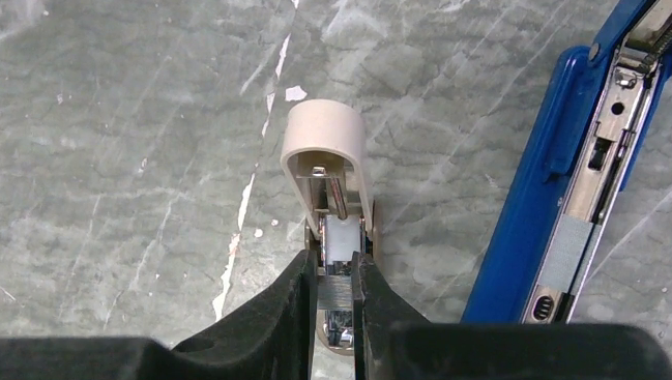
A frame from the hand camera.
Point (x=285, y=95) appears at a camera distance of 18.6 cm.
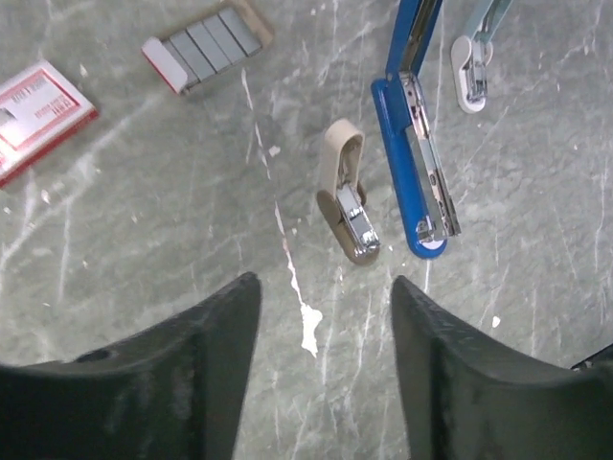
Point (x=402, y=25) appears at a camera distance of 29.5 cm.
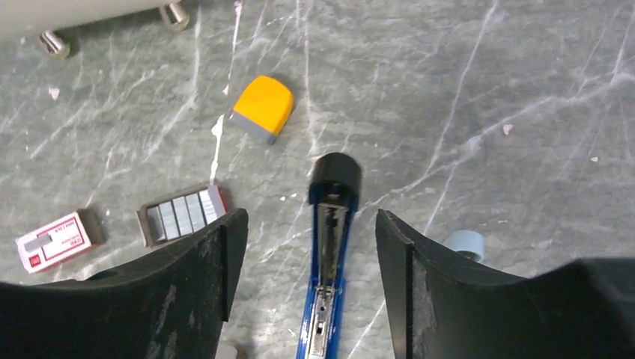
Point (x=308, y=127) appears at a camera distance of 30.1 cm.
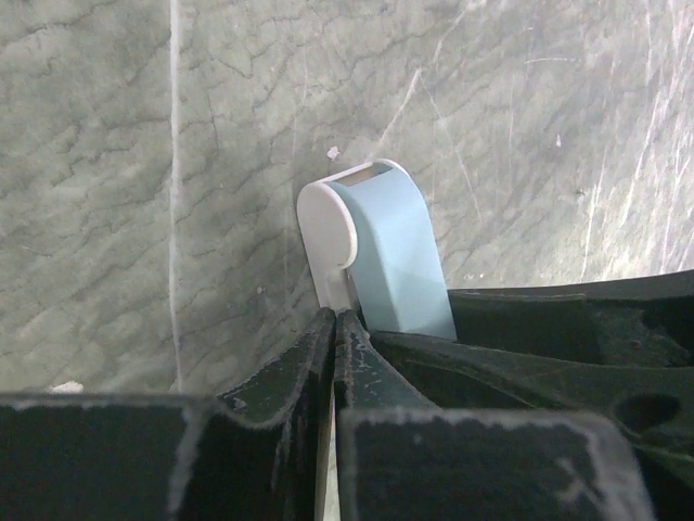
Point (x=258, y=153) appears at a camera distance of 13.2 cm.
